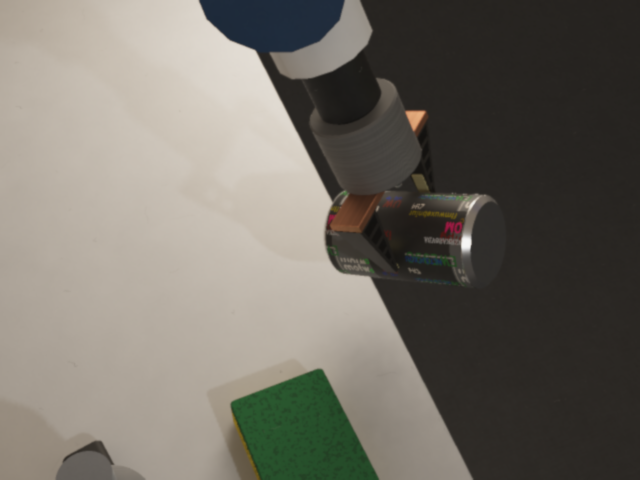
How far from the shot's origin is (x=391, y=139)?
57.0 cm

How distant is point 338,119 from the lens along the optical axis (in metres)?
0.56

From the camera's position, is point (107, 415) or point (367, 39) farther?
point (107, 415)

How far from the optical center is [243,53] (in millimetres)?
955

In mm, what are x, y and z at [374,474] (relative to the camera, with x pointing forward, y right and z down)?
(607, 37, 160)

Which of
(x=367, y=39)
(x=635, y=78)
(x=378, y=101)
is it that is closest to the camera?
(x=367, y=39)

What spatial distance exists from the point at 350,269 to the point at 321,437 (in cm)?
12.7

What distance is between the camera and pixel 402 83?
2339mm

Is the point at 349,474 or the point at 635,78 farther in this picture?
the point at 635,78

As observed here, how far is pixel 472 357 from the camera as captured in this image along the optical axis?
178.0cm

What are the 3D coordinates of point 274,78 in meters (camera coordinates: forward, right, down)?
(2.362, -0.121, -0.430)

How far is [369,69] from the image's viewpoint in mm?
558

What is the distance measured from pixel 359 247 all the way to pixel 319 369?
0.11 meters

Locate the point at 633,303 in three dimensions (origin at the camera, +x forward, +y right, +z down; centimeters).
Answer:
(186.0, 65.7, 13.3)

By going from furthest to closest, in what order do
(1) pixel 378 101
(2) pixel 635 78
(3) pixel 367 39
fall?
1. (2) pixel 635 78
2. (1) pixel 378 101
3. (3) pixel 367 39

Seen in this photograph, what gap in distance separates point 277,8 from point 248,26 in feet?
0.07

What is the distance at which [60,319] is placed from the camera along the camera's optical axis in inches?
28.70

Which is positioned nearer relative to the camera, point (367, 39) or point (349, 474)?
point (367, 39)

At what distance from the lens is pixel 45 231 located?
2.600ft

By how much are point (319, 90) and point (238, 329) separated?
245 mm

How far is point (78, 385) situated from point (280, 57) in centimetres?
31.7

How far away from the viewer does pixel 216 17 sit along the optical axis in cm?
49.4

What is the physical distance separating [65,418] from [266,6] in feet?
1.18
